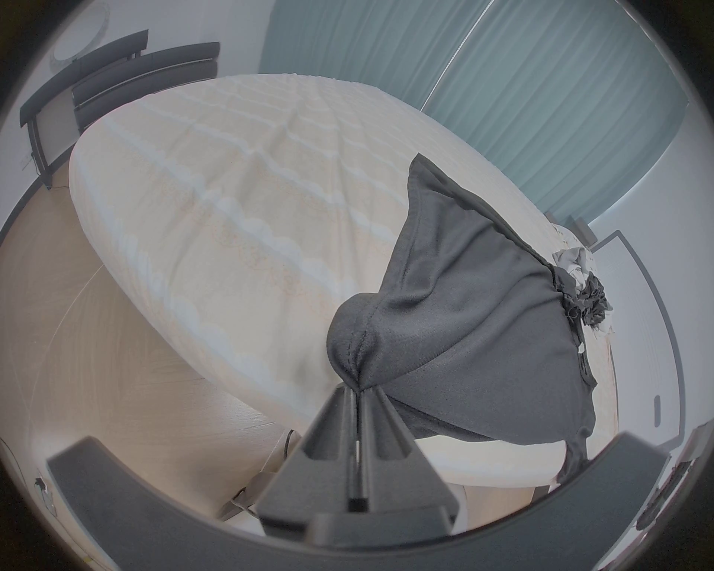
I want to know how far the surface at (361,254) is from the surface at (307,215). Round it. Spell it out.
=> six centimetres
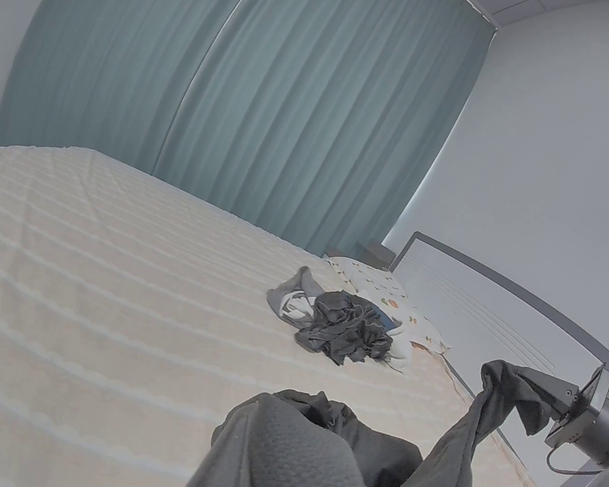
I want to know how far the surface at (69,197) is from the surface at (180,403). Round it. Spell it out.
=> sixty-four centimetres
